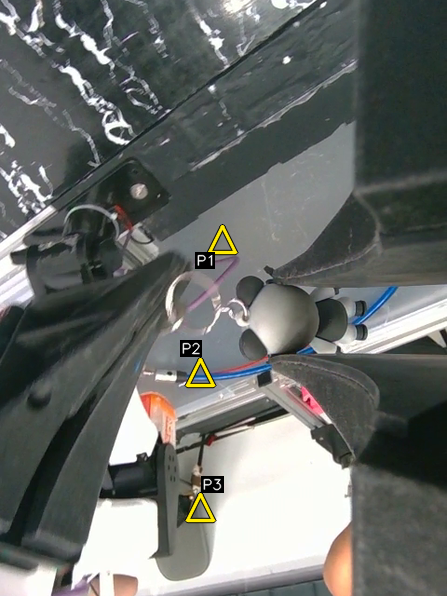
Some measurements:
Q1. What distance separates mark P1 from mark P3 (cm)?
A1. 232.6 cm

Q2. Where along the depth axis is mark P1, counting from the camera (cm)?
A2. 55.6 cm

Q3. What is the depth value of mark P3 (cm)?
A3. 243.1 cm

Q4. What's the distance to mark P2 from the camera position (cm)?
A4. 79.5 cm

